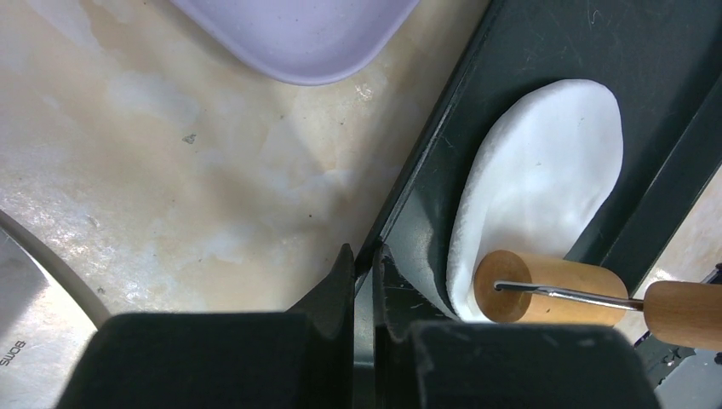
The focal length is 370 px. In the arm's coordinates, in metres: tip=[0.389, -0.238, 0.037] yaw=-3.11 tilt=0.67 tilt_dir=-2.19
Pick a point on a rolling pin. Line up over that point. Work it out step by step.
Rolling pin: pixel (530, 285)
Where the gripper would land: (346, 231)
Error right in the picture ≈ 0.086 m
Error up in the picture ≈ -0.033 m
Picture right, in the arm's axes = (cos(yaw), sin(yaw)) = (cos(-3.11), sin(-3.11)) = (-1.000, -0.032)
Picture up, in the arm's axes = (-sin(yaw), cos(yaw)) = (0.032, -1.000)
Move = error right * picture right + error up * picture up = 0.086 * (-1.000, -0.032) + (-0.033) * (0.032, -1.000) = (-0.087, 0.030) m
New position = tip + move = (0.389, -0.238) + (-0.087, 0.030) = (0.302, -0.208) m
Length of the move = sqrt((-0.087)^2 + 0.030^2) = 0.092 m
Lined up already (within 0.02 m)? 0.092 >= 0.02, so no
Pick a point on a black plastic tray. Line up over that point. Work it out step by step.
Black plastic tray: pixel (640, 46)
Where the gripper would land: (346, 231)
Error right in the picture ≈ 0.186 m
Error up in the picture ≈ 0.082 m
Picture right, in the arm's axes = (cos(yaw), sin(yaw)) = (cos(-3.11), sin(-3.11)) = (-1.000, -0.032)
Picture up, in the arm's axes = (-sin(yaw), cos(yaw)) = (0.032, -1.000)
Move = error right * picture right + error up * picture up = 0.186 * (-1.000, -0.032) + 0.082 * (0.032, -1.000) = (-0.183, -0.088) m
New position = tip + move = (0.389, -0.238) + (-0.183, -0.088) = (0.206, -0.326) m
Length of the move = sqrt((-0.183)^2 + (-0.088)^2) = 0.203 m
Lined up already (within 0.02 m)? 0.203 >= 0.02, so no
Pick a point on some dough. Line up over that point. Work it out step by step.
Dough: pixel (547, 162)
Where the gripper would land: (346, 231)
Error right in the picture ≈ 0.112 m
Error up in the picture ≈ 0.022 m
Picture right, in the arm's axes = (cos(yaw), sin(yaw)) = (cos(-3.11), sin(-3.11)) = (-1.000, -0.032)
Picture up, in the arm's axes = (-sin(yaw), cos(yaw)) = (0.032, -1.000)
Move = error right * picture right + error up * picture up = 0.112 * (-1.000, -0.032) + 0.022 * (0.032, -1.000) = (-0.111, -0.026) m
New position = tip + move = (0.389, -0.238) + (-0.111, -0.026) = (0.278, -0.264) m
Length of the move = sqrt((-0.111)^2 + (-0.026)^2) = 0.114 m
Lined up already (within 0.02 m)? 0.114 >= 0.02, so no
